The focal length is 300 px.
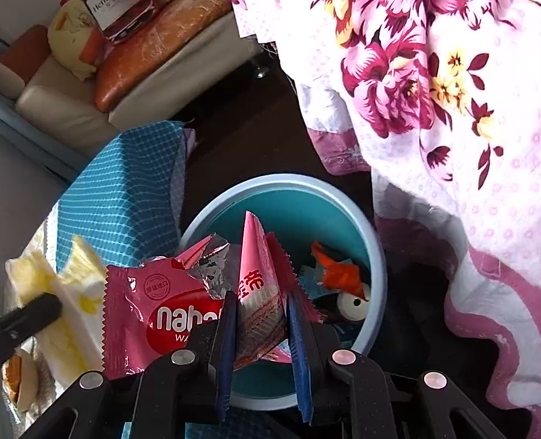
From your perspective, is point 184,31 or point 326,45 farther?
point 184,31

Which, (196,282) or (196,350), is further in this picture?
(196,282)

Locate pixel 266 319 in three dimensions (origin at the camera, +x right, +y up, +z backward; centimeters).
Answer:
(-0.1, -3.8, -10.9)

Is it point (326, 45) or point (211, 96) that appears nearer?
point (326, 45)

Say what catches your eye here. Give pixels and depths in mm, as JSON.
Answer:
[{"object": "orange wrapper", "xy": [334, 273], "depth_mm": 360}, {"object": "pink wafer wrapper", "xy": [150, 317], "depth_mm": 122}, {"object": "yellow wrapper", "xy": [72, 297], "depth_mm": 156}]

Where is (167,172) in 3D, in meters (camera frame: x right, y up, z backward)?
(-0.179, 0.083, -0.500)

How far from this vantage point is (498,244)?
0.473 ft

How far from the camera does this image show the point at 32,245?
48.3 cm

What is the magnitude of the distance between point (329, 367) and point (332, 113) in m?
0.399

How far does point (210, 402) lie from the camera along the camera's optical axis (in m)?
0.064

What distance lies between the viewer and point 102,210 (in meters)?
0.371

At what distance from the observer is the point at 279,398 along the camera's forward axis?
22.2 centimetres

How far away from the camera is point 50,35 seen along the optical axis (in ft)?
3.011

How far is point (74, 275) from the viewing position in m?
0.162

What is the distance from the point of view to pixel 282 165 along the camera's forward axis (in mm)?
945

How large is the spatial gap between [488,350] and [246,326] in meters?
0.501

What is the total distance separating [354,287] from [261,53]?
1100 mm
